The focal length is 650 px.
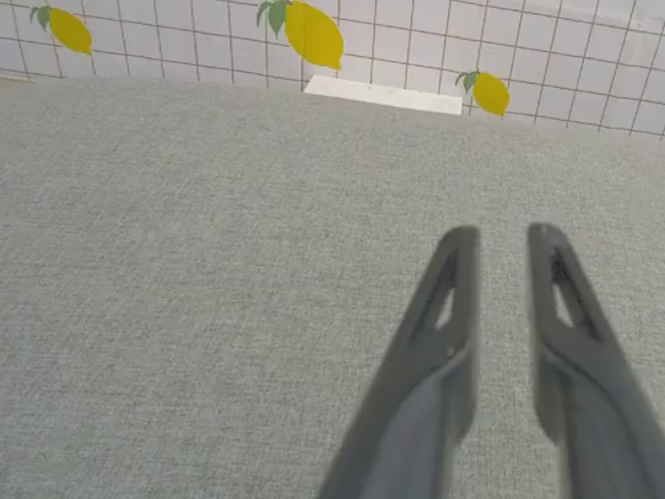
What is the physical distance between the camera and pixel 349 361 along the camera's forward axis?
247mm

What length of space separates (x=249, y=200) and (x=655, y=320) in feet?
0.648

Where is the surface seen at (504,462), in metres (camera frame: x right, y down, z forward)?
(0.056, 0.070, 0.210)

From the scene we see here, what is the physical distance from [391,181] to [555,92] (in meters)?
0.646

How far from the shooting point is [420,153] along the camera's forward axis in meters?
0.372

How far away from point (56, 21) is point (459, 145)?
2.620ft

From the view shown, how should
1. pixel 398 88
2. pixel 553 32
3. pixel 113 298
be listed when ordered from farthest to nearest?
pixel 398 88, pixel 553 32, pixel 113 298

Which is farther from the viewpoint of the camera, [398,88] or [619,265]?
[398,88]

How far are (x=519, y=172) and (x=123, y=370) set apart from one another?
8.77 inches

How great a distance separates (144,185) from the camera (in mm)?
341

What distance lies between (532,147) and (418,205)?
10.8 centimetres

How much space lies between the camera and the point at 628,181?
0.352 metres

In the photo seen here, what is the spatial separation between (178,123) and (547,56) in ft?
2.075

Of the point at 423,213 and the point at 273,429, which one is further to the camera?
the point at 423,213

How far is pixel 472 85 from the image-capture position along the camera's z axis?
35.78 inches

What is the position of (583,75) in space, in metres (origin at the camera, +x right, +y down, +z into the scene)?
(0.353, -0.249, 0.862)

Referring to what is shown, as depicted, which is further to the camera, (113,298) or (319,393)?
(113,298)

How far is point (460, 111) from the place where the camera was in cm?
93.4

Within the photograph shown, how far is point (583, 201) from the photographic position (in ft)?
1.089

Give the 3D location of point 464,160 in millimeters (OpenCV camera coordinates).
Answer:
(76, -52, 368)

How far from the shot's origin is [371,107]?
438mm

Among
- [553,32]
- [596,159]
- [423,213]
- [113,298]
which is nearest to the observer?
[113,298]

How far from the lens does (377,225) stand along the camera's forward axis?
1.022 ft
